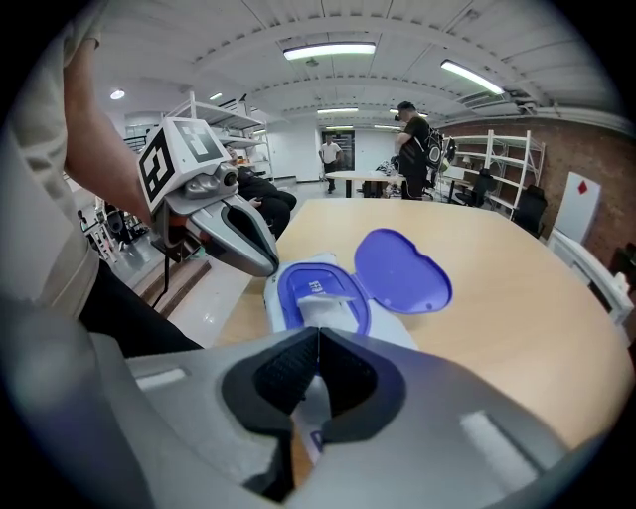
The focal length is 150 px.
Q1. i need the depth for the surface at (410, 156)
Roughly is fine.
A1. 129 cm.

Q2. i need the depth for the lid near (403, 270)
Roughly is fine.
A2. 14 cm.

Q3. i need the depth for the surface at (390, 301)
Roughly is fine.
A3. 12 cm.

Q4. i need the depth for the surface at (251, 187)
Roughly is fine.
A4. 152 cm.

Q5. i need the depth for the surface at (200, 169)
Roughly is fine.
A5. 11 cm.

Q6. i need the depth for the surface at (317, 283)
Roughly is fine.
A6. 14 cm.

